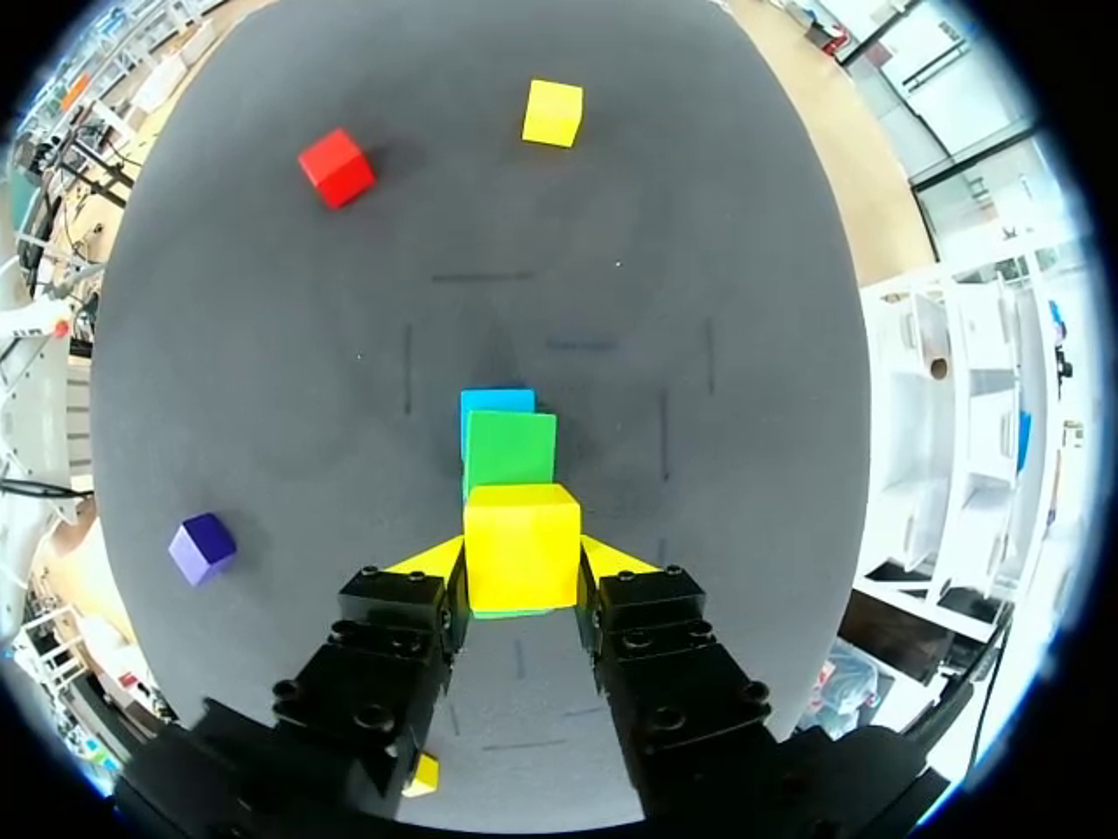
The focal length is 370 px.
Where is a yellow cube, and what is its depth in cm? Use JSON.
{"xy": [552, 117], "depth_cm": 16.0}
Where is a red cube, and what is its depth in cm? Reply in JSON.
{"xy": [336, 165], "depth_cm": 14.0}
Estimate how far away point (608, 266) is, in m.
0.181
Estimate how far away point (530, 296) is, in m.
0.177
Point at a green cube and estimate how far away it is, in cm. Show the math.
Location: (510, 444)
Edges: (464, 454), (553, 458)
Span in the image = √((553 − 464)² + (458 − 454)²) = 89 px
True span ≈ 2.9 cm
Depth = focal length × true span / span in the image = 370 × 2.9 / 89 = 12.1 cm
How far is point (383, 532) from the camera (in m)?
0.167
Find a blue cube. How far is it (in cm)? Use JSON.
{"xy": [517, 401], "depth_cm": 14.5}
